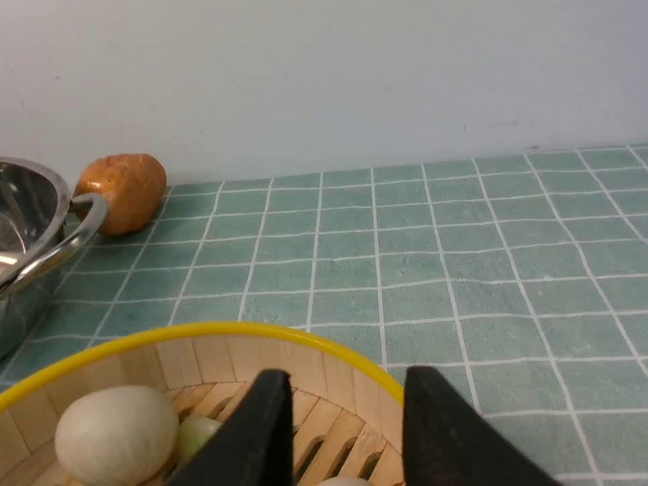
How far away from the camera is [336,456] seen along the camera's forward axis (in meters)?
0.275

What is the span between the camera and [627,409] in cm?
30.5

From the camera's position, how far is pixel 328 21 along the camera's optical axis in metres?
0.500

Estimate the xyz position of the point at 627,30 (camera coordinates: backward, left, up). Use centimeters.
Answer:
(-50.0, -24.5, 17.2)

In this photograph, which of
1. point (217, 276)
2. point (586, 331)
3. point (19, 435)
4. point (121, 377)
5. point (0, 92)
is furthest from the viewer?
point (0, 92)

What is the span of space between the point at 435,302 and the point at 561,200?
16.7 cm

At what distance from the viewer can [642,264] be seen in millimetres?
404

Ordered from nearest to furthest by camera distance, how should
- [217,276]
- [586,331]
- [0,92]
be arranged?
1. [586,331]
2. [217,276]
3. [0,92]

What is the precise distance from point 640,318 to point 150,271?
0.334m

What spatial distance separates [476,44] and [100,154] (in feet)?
1.155

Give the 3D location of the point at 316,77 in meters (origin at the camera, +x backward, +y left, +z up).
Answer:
(-0.528, 0.007, 0.142)

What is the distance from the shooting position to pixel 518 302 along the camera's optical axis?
15.18 inches

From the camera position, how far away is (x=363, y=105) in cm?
54.3

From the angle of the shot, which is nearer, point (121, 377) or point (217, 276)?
point (121, 377)

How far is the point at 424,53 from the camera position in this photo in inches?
20.24

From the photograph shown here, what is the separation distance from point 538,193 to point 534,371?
0.210 metres

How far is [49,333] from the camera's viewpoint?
0.409 m

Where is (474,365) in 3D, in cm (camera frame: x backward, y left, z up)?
(-34.3, -8.5, -6.9)

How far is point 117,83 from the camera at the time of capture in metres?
0.537

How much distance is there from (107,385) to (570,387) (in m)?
0.235

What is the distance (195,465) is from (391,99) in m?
0.489

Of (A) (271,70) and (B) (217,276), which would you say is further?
(A) (271,70)

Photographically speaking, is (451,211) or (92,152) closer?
(451,211)
